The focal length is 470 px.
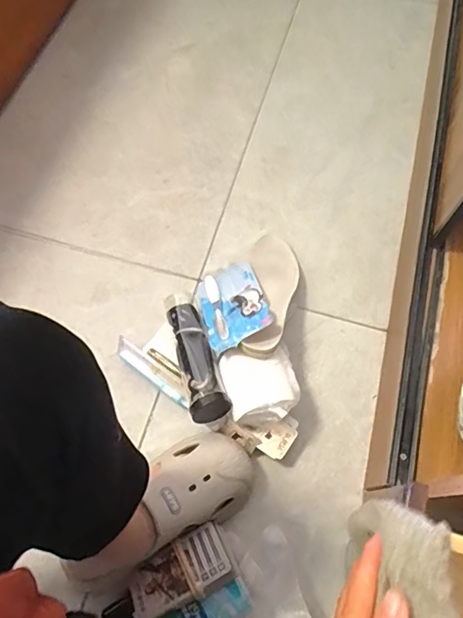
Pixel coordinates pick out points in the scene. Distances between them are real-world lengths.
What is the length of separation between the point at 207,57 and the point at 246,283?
602 millimetres

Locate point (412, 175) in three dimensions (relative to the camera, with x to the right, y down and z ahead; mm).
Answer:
(311, -229, 817)

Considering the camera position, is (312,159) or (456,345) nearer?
(456,345)

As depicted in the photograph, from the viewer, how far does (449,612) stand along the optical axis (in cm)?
26.3

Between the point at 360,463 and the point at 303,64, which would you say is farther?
the point at 303,64

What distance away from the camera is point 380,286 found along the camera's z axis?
0.73 m

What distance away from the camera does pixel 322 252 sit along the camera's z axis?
75.4cm

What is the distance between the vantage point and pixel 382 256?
75.1 cm

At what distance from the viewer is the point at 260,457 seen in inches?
24.70

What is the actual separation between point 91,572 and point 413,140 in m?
0.83

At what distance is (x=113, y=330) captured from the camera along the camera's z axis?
2.277 ft

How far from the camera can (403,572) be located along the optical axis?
28.3cm

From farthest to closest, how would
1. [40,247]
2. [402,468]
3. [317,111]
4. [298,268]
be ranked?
[317,111]
[40,247]
[298,268]
[402,468]

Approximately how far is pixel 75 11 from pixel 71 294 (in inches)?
26.60

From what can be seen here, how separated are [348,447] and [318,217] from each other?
1.205ft

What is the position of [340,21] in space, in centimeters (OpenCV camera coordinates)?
(22.8, -59.8, 98.9)

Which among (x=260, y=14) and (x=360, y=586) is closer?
(x=360, y=586)

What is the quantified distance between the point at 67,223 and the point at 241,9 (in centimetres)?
63.3

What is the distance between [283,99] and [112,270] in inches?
18.12

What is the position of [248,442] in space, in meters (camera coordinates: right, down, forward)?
(0.022, 0.170, 0.604)

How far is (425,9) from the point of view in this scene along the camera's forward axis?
100.2 centimetres

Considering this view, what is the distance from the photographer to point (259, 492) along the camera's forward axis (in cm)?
61.9

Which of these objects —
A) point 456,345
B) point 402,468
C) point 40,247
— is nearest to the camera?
point 402,468
